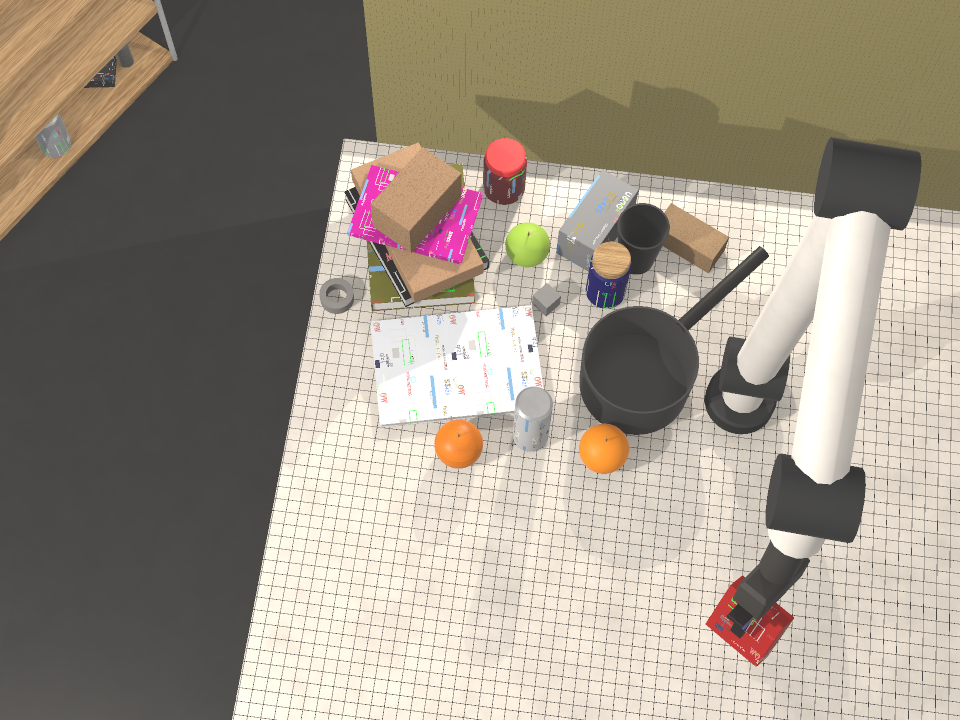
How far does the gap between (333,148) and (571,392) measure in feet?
3.861

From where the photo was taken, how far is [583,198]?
7.584 ft

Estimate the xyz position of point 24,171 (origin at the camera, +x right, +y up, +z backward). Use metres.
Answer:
(-0.961, 0.398, -3.181)

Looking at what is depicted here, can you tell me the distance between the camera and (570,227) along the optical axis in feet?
7.519

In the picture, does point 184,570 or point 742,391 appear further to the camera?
point 184,570

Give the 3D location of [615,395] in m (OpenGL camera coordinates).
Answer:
(0.203, -0.053, -2.262)

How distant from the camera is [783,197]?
2.403m

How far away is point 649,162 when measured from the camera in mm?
2886

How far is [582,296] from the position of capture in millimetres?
2331

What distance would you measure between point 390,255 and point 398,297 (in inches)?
2.56

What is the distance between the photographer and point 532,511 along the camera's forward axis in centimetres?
219.4

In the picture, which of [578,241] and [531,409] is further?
[578,241]

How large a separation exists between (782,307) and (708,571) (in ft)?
1.679

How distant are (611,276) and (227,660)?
1113 mm

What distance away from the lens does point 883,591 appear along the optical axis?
2.153 meters

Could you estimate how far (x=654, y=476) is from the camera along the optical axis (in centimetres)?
221.7

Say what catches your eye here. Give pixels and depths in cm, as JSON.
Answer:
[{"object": "cup", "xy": [642, 233], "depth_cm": 233.7}, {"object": "pot", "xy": [648, 359], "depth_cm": 228.6}]
